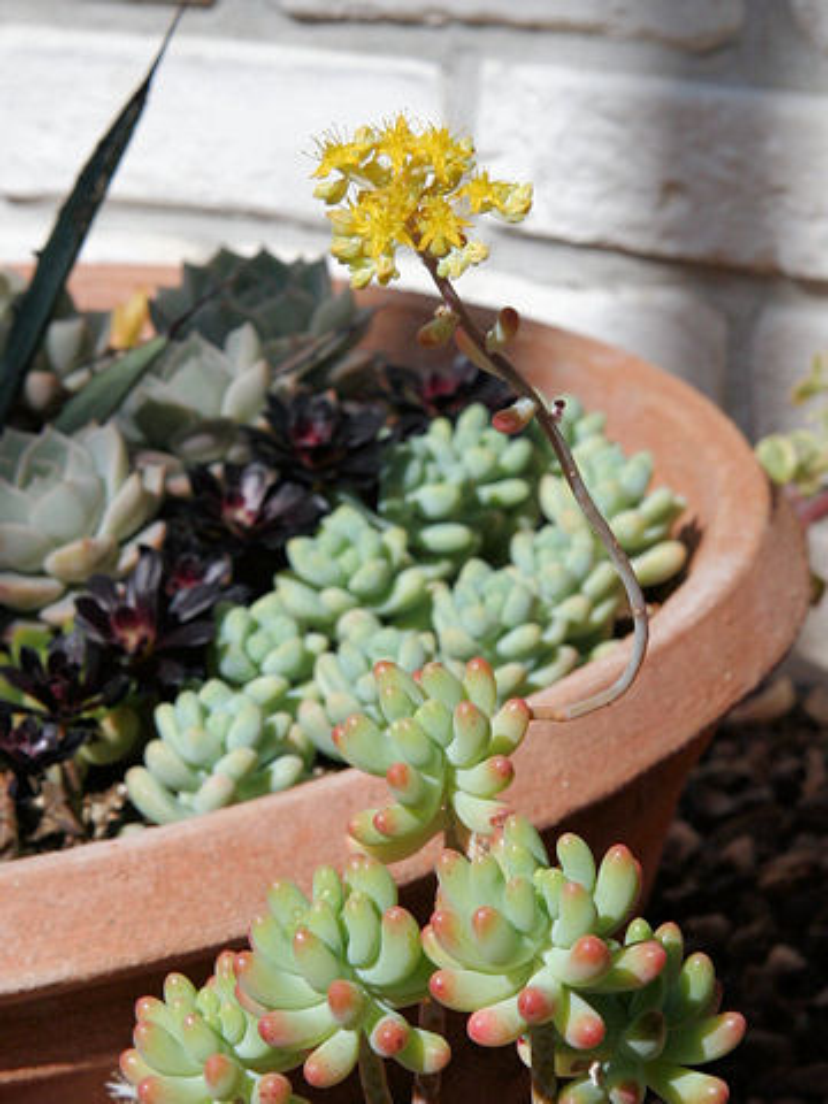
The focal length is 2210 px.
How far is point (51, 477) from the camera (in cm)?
81.9
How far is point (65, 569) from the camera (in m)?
0.813
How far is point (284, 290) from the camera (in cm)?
97.1
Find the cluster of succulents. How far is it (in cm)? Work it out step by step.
Position in the image: (438, 594)
Opposite edges: (129, 778), (663, 488)
Apparent size = √((663 − 129)² + (778 − 488)²) = 608 px
Actual size ≈ 22.5 cm
Depth = focal length × actual size / apparent size = 2210 × 22.5 / 608 = 81.8 cm
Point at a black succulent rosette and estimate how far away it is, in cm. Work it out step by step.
Position in the image: (240, 520)
Opposite edges: (169, 525), (325, 509)
Apparent size = √((325 − 169)² + (525 − 509)²) = 157 px
Actual size ≈ 6.0 cm
Depth = focal length × actual size / apparent size = 2210 × 6.0 / 157 = 84.5 cm
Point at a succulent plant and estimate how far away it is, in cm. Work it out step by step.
Position in the image: (339, 974)
Opposite edges: (316, 872), (369, 1054)
Apparent size = √((369 − 316)² + (1054 − 872)²) = 190 px
Actual size ≈ 4.6 cm
Depth = focal length × actual size / apparent size = 2210 × 4.6 / 190 = 53.5 cm
